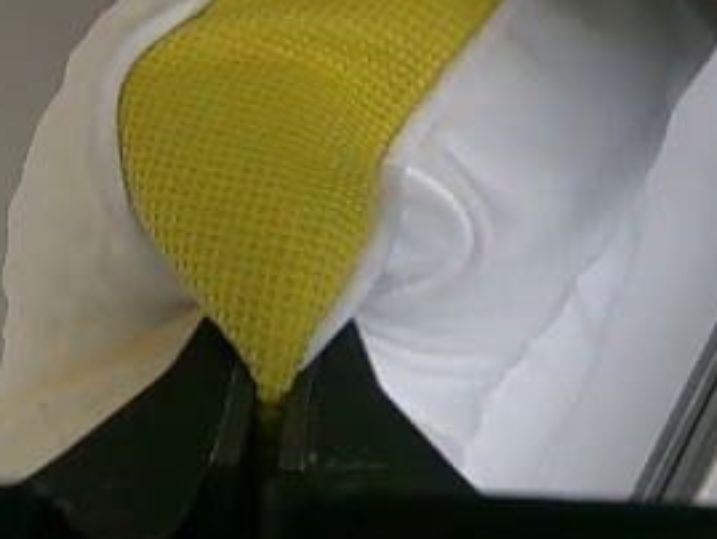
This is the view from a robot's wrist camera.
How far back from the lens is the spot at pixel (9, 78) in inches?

About 14.1 inches from the camera.

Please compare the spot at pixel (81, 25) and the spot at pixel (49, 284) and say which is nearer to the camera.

The spot at pixel (49, 284), by the look of it.

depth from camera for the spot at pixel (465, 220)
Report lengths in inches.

I'd estimate 5.5 inches.

